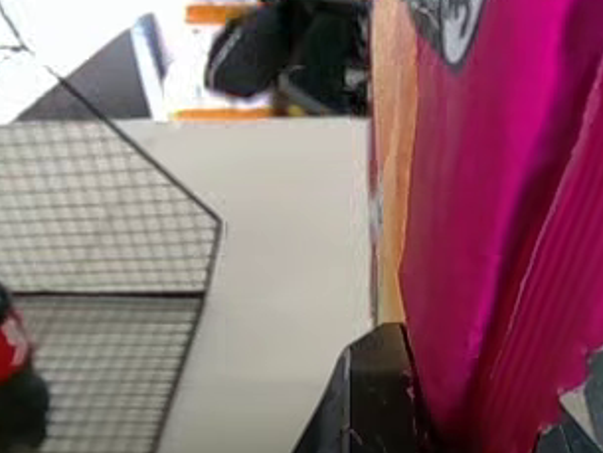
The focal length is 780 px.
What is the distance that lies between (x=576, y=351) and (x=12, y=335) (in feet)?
1.44

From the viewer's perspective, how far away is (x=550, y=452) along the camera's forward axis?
0.220ft

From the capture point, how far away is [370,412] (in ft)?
0.23

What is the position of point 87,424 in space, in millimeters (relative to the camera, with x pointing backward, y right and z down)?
(-497, -136, 126)

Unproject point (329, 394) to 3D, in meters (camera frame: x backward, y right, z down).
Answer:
(-0.074, 0.003, 0.016)

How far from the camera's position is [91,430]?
49.3 cm

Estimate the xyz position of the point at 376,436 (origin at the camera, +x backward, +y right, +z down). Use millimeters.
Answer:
(-67, 7, 18)

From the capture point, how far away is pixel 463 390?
0.06m

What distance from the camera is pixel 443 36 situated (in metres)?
0.07

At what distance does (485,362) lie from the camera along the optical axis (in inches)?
2.44

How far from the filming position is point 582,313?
55 mm

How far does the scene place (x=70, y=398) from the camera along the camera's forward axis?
1.695 ft

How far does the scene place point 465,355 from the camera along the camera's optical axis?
2.47 inches
